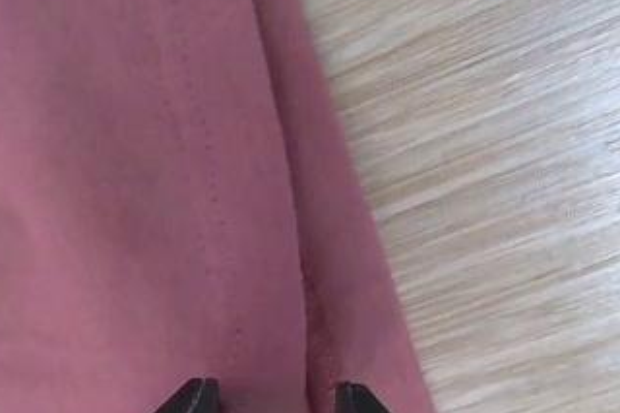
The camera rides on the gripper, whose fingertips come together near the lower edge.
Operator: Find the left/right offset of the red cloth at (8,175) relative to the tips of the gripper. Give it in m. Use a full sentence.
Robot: To be in line with the red cloth at (8,175), the fingertips should slide 0.055 m left.
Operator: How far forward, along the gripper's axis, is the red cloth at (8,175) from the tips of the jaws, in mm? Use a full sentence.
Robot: In the pointing direction, the distance still to close between the jaws and the red cloth at (8,175) is 41 mm.
